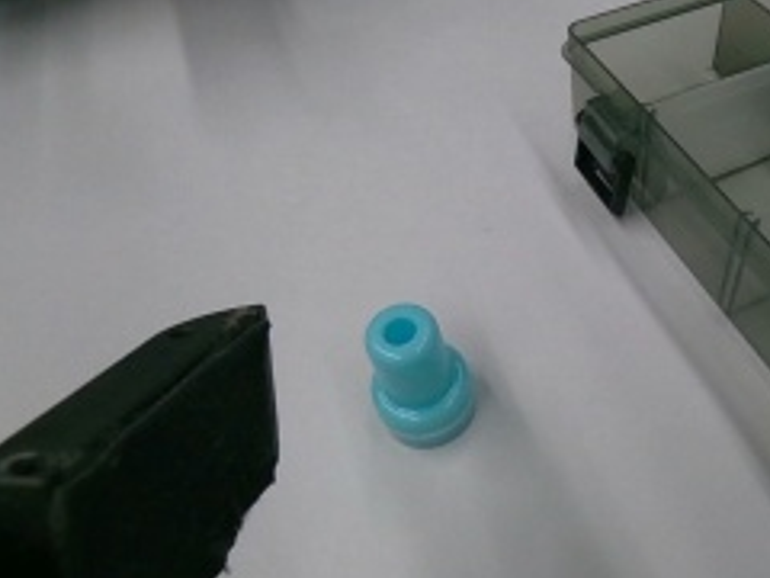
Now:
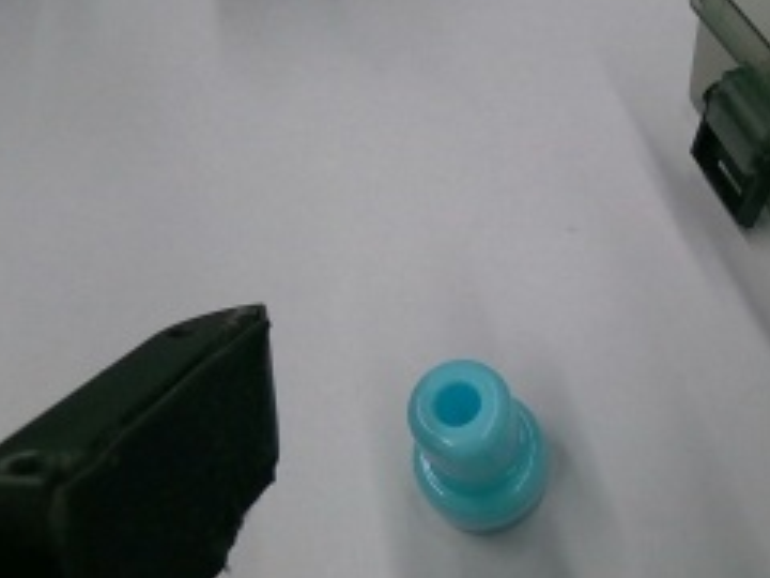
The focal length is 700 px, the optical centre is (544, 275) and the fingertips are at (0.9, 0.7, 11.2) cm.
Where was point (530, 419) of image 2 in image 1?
[460, 358]
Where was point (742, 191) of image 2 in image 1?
[612, 187]
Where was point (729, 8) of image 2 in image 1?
[588, 55]
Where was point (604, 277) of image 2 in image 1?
[514, 262]
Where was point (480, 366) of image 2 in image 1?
[416, 307]
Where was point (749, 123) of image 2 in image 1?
[606, 135]
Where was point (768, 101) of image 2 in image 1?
[617, 117]
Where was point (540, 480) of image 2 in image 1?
[468, 399]
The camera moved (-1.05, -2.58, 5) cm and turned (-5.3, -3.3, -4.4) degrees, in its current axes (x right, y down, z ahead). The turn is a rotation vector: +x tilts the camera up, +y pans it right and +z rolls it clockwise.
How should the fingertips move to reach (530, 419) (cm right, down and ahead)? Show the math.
Same point in image 1: (460, 358)
Lens distortion: small
Without the rotation = (460, 358) rotated by (5.3, 3.3, 4.4) degrees = (497, 288)
Shift in y = 288 - 419 = -131 px
Pixels from centre = 288 - 275 = 13 px
Depth = (focal length * move down - pixels from centre * move ahead) / shift = (700 * (-2.58) - 13 * 5) / (-131) = (-1806 - 65) / (-131) = -1871 / (-131) = 14.3 cm
Right of the camera = (x - centre x) * depth / focal length = (530 - 544) * 14.3 / 700 = -0.3 cm
Down from the camera = (y - centre y) * depth / focal length = (419 - 275) * 14.3 / 700 = 2.9 cm
Offset = (right, down, depth) - fingertips = (-0.3, 2.9, 14.3) - (0.9, 0.7, 11.2) = (-1.2, 2.2, 3.1) cm
If I closed now, would that point be between the fingertips? no
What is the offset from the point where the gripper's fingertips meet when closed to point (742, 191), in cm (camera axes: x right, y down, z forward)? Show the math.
Same point in image 1: (612, 187)
Lens distortion: small
Without the rotation = (612, 187) rotated by (5.3, 3.3, 4.4) degrees = (664, 127)
Shift in x = 664 - 742 = -78 px
Pixels from centre = 664 - 544 = 120 px
Depth = (focal length * move right - pixels from centre * move ahead) / shift = (700 * (-1.05) - 120 * 5) / (-78) = (-735 - 600) / (-78) = -1335 / (-78) = 17.1 cm
Right of the camera = (x - centre x) * depth / focal length = (742 - 544) * 17.1 / 700 = 4.8 cm
Down from the camera = (y - centre y) * depth / focal length = (191 - 275) * 17.1 / 700 = -2.1 cm
Offset = (right, down, depth) - fingertips = (4.8, -2.1, 17.1) - (0.9, 0.7, 11.2) = (3.9, -2.8, 5.9) cm
If I closed now, would that point be between the fingertips? no
